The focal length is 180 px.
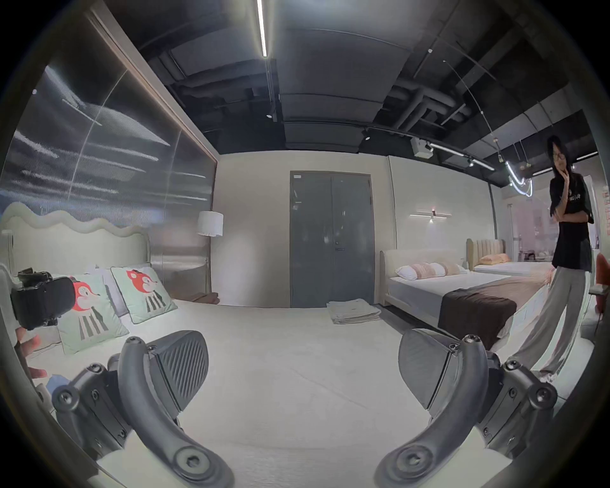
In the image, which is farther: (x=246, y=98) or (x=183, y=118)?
(x=246, y=98)

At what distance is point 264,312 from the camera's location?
119.6 cm

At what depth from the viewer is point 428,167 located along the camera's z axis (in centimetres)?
305.2

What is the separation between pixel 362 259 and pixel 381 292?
26.28 inches

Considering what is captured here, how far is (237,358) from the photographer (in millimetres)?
594

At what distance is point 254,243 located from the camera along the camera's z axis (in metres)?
2.871

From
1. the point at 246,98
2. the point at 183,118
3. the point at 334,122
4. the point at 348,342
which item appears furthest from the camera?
the point at 246,98

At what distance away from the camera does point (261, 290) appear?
283.9 centimetres

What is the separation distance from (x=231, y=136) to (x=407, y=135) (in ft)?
10.505

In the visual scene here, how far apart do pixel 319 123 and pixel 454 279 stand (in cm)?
296.3

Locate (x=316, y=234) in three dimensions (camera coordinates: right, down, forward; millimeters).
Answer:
(181, -171, 2933)

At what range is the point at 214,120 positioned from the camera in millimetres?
2964

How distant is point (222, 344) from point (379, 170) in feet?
11.431

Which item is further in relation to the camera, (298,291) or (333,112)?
(298,291)

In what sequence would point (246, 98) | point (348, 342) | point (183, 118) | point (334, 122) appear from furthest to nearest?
point (246, 98) → point (334, 122) → point (183, 118) → point (348, 342)

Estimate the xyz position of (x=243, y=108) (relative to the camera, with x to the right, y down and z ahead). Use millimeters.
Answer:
(-1221, -2699, 2775)

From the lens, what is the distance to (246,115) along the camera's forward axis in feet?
9.816

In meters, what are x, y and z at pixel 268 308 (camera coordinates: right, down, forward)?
(-0.270, 0.477, 1.271)

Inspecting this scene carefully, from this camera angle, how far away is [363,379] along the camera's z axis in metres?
0.471

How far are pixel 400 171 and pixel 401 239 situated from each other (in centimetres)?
133.3

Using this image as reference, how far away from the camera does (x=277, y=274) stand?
286.9 centimetres

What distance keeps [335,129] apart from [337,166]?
2.375 ft

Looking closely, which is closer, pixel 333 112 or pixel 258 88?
pixel 333 112
